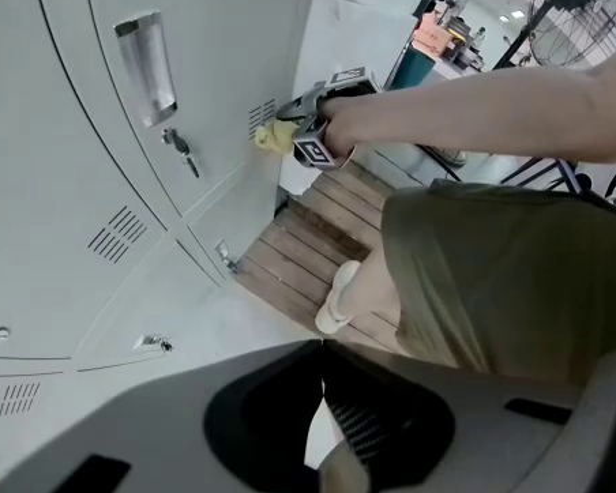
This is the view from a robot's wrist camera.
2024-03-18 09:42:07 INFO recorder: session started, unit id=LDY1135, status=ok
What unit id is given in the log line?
LDY1135
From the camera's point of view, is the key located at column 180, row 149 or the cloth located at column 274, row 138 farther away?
I'd go with the cloth.
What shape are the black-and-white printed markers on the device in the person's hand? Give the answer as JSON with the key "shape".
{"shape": "square"}
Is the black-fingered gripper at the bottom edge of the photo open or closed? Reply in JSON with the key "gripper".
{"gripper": "closed"}
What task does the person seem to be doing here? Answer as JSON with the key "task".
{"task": "wiping the locker doors with a yellow cloth"}
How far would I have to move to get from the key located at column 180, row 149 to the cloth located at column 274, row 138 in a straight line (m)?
Around 0.219 m.
